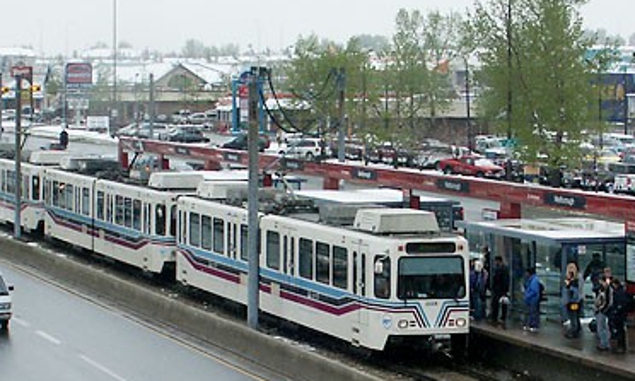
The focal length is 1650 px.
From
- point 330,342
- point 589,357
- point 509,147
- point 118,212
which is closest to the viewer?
point 589,357

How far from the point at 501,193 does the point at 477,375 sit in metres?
8.36

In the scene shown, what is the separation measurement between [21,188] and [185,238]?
1870 cm

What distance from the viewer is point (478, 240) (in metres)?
39.1

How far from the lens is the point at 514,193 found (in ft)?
134

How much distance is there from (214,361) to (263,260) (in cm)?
496

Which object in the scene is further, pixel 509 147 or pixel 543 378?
pixel 509 147

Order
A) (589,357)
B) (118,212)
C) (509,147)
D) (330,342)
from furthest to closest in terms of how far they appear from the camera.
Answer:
(509,147) > (118,212) > (330,342) > (589,357)

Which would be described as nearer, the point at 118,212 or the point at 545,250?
the point at 545,250

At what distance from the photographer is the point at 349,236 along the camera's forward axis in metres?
34.7

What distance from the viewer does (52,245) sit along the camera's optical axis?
6101 centimetres

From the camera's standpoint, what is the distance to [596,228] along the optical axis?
3674 cm

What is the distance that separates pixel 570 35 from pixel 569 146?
483 centimetres

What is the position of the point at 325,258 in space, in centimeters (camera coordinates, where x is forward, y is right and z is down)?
(3594, 17, 149)

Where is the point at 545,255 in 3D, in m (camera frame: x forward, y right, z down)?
(36.24, 5.00, 1.42)

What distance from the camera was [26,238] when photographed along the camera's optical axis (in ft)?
207

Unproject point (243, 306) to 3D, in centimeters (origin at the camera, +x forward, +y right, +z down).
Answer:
(4301, -193, 302)

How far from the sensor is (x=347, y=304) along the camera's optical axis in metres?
34.8

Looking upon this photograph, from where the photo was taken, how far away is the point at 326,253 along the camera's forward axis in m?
35.9

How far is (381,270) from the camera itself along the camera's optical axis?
33.5 m

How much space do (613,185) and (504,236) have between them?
4031cm

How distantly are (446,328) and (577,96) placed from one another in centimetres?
3887

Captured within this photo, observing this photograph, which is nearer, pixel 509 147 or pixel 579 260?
pixel 579 260
